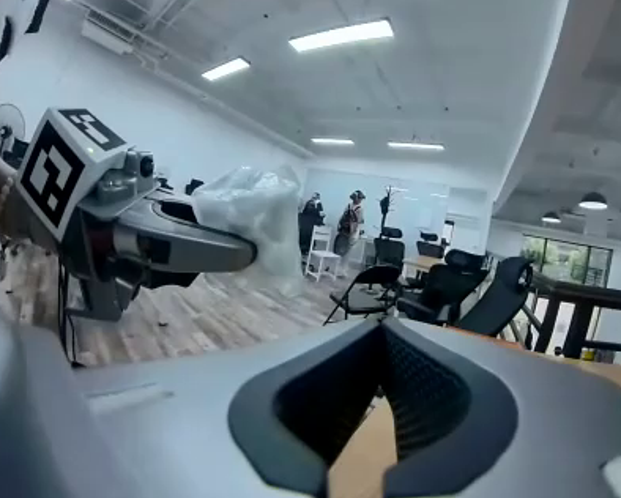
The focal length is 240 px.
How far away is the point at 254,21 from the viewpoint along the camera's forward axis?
2782mm

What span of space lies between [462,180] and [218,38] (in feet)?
19.196

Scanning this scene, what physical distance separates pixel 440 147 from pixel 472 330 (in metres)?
4.318

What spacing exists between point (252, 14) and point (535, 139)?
13.533 feet

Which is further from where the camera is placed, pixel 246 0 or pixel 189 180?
pixel 189 180

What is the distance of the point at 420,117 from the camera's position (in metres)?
4.213

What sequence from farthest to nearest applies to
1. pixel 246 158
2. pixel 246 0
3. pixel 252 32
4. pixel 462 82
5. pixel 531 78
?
pixel 246 158 → pixel 252 32 → pixel 462 82 → pixel 246 0 → pixel 531 78

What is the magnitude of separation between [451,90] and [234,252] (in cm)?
452.4

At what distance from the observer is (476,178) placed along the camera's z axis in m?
4.321

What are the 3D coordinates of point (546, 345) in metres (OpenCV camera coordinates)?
(0.924, 0.464, 0.666)

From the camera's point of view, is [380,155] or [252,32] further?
[380,155]

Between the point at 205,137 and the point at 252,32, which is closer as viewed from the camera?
the point at 252,32

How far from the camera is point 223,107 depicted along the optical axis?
4.984 metres

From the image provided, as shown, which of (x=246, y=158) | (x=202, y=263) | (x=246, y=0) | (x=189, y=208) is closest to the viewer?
(x=202, y=263)

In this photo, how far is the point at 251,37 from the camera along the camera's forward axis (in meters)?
3.177

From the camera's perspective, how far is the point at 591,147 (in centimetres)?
220.7

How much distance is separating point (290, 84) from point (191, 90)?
216.1 centimetres

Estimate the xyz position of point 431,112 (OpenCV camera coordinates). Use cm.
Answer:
(234.9, -277.1, 388.2)

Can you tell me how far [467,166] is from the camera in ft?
14.533

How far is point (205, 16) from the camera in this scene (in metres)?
2.816

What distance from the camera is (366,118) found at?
5.093 m

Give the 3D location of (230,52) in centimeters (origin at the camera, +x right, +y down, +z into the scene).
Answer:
(-177.7, -361.3, 375.3)

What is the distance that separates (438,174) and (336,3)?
4.148 m
